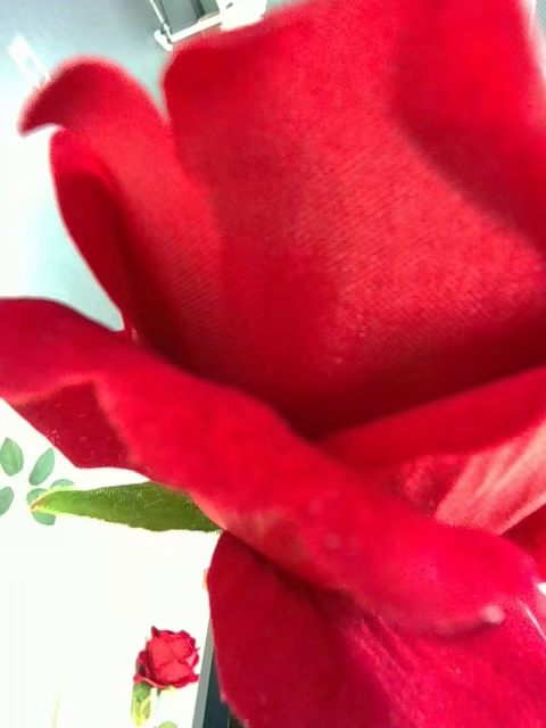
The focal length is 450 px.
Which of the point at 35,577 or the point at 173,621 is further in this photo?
the point at 173,621

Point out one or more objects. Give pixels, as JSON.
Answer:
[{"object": "deep-red artificial rose", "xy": [342, 342]}, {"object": "red flowers", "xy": [342, 286]}]

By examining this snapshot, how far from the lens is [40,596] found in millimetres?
486

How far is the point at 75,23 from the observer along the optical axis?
2340mm

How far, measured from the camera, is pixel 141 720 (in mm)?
560

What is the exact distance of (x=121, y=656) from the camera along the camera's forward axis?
0.566 metres

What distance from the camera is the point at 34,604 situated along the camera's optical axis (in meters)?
0.476

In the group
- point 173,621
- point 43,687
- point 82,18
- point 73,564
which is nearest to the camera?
point 43,687

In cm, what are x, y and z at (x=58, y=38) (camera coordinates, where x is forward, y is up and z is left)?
(214.2, 158.7, 102.9)

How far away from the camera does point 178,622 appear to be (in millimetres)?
625

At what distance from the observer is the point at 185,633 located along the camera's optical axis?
0.613 meters

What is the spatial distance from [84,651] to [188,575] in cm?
28.8

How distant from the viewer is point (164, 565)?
2.363ft

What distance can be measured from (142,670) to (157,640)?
0.038 metres

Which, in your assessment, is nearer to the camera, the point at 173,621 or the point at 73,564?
the point at 73,564

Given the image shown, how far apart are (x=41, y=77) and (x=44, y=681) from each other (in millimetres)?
2299

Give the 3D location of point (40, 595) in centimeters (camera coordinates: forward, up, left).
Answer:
(48.6, -25.5, 25.3)

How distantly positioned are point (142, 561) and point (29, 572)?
0.713ft
